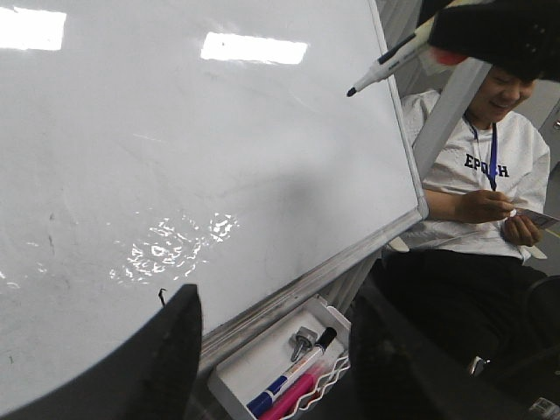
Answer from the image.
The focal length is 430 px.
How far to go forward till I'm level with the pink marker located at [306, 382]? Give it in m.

Approx. 0.288 metres.

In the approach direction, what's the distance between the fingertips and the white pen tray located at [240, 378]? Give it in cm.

The white pen tray located at [240, 378]: 27.4 centimetres.

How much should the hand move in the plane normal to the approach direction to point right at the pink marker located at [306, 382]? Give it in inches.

It's 1.3 inches to the right and 11.9 inches down in the gripper's frame.

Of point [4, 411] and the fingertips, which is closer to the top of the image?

The fingertips are nearer the top of the image than point [4, 411].

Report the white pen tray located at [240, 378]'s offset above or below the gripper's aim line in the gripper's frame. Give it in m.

Go 0.282 metres down.

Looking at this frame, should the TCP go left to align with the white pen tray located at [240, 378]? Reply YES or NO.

YES

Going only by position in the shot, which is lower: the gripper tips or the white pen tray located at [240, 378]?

In the shot, the white pen tray located at [240, 378] appears lower than the gripper tips.

